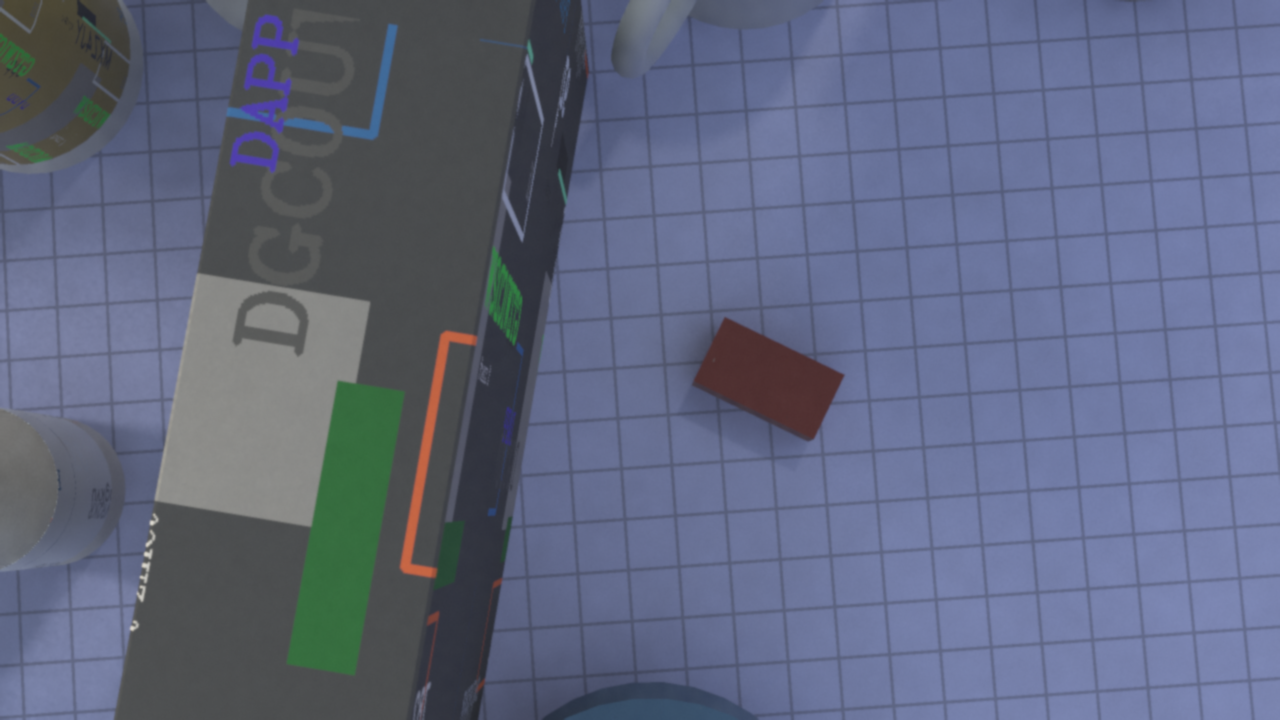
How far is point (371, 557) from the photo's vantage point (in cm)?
36.1

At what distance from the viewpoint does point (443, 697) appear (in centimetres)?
42.3

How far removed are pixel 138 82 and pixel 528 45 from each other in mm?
238

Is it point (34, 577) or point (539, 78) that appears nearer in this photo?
point (539, 78)

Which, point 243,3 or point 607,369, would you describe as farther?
point 607,369

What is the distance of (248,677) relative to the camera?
35.9 cm

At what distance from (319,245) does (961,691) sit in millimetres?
279

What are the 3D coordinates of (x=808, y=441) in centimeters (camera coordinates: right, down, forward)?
(5.2, 2.5, 55.8)

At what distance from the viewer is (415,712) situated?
14.40 inches

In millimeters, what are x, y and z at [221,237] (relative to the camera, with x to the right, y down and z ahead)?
(-85, -25, 366)

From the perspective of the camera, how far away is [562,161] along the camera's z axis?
519mm

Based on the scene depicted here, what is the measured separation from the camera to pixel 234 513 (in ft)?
1.186

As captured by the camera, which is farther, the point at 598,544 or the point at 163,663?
the point at 598,544

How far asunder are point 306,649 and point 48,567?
0.753ft

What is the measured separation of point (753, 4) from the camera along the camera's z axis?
1.780 ft

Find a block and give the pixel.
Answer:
[768,380]

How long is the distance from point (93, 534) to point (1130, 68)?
35.2 cm

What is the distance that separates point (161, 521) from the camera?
0.361 meters
